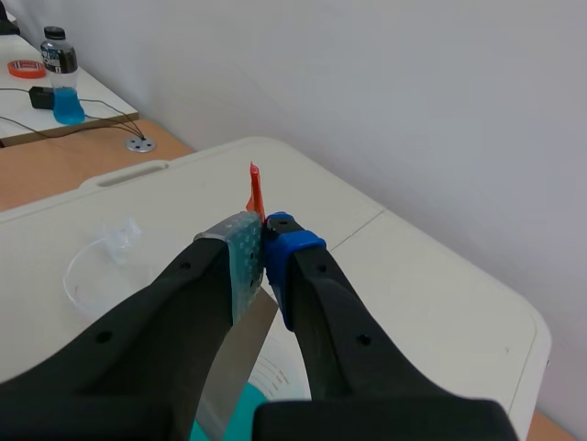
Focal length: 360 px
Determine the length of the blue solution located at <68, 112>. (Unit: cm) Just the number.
9.1
